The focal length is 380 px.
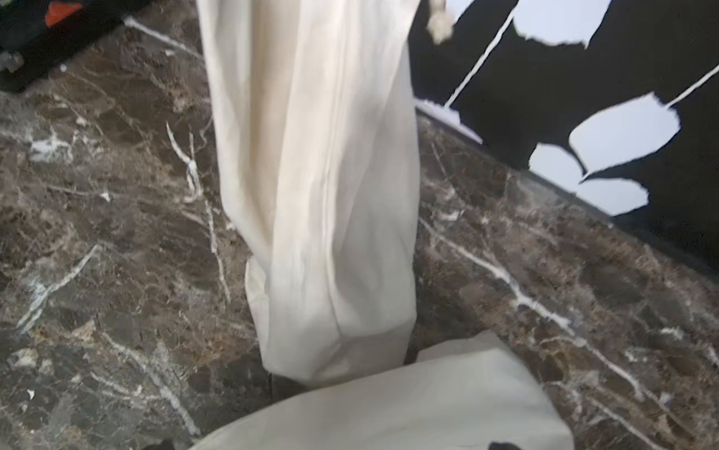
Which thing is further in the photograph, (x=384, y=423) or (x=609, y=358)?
(x=609, y=358)

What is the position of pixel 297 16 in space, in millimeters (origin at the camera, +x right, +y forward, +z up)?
(-23, 136, 69)

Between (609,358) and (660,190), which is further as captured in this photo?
(660,190)

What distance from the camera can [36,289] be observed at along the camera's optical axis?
243mm

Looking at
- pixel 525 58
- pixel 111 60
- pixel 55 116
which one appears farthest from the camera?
pixel 525 58

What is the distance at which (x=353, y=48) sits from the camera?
11.7cm

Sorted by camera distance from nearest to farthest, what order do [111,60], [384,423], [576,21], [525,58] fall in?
1. [384,423]
2. [111,60]
3. [576,21]
4. [525,58]

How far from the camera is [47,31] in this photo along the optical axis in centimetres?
30.1

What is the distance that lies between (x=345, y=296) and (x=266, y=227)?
0.04 meters

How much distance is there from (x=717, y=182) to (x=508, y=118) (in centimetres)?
21.9

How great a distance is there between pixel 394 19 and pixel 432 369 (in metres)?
0.15

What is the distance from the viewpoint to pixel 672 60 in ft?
1.22

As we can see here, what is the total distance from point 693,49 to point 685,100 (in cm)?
4.8

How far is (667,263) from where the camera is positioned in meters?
0.47

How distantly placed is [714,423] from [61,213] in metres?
0.61

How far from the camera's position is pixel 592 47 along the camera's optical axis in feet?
1.26

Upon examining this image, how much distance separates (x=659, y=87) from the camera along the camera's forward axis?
1.283ft

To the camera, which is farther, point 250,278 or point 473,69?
point 473,69

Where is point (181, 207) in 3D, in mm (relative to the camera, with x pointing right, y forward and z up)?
(-151, 305, 14)

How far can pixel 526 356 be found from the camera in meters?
0.35

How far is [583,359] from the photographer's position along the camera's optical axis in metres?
0.37

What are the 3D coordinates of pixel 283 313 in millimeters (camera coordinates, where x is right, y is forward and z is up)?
(-37, 175, -40)
